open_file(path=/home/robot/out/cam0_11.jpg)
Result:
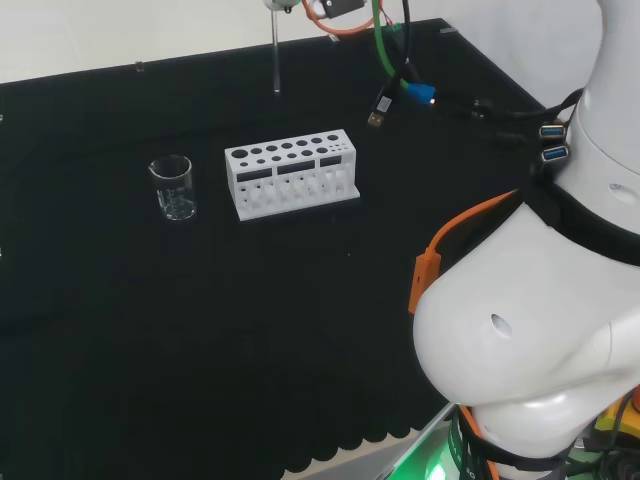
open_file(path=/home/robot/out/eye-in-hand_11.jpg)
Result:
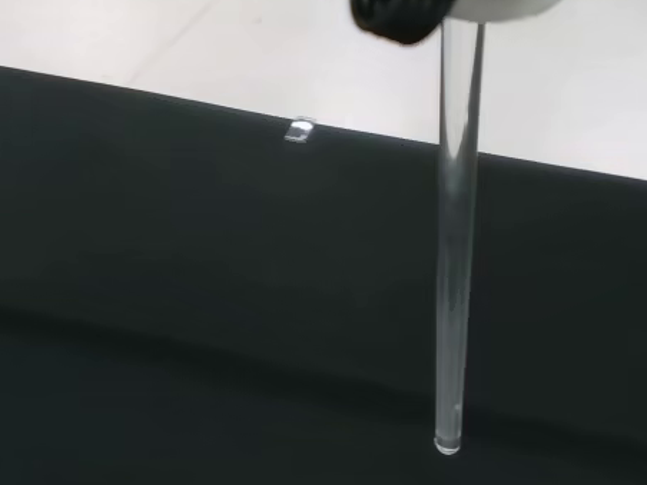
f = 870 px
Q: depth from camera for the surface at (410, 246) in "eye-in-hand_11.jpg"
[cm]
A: 69.2
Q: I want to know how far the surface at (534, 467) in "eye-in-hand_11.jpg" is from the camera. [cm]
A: 51.7
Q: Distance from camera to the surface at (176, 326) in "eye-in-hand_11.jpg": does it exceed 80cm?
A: nope
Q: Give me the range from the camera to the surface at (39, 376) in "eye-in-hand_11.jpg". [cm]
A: 55.6
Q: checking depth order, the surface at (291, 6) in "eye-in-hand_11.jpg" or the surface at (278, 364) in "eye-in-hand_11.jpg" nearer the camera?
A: surface at (278, 364) in "eye-in-hand_11.jpg"
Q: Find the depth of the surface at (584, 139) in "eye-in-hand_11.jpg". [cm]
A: 223.6
